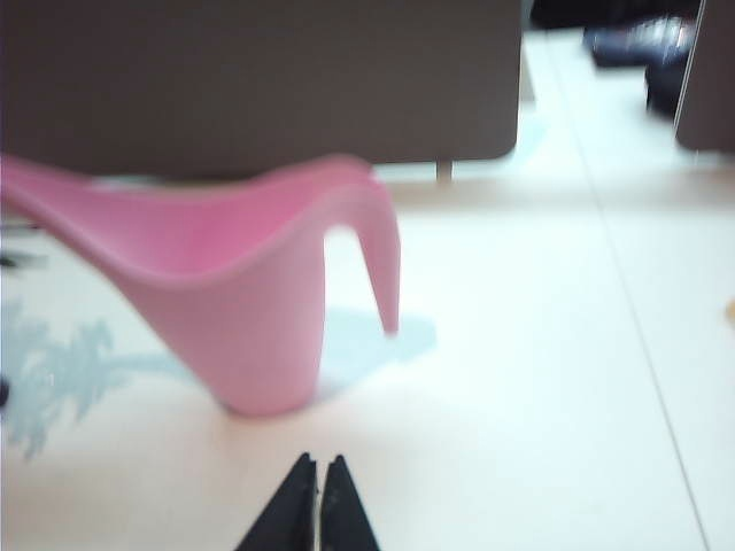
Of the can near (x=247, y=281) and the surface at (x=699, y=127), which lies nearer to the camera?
The can near (x=247, y=281), by the look of it.
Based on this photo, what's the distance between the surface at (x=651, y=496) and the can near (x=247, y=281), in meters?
Somewhere around 0.317 m.
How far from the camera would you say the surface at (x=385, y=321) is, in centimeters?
The depth is 44.2 cm.
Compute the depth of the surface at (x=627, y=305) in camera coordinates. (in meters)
Around 0.520 m.
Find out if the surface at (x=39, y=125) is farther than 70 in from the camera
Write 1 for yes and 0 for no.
0
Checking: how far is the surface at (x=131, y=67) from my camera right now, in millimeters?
About 729 mm.
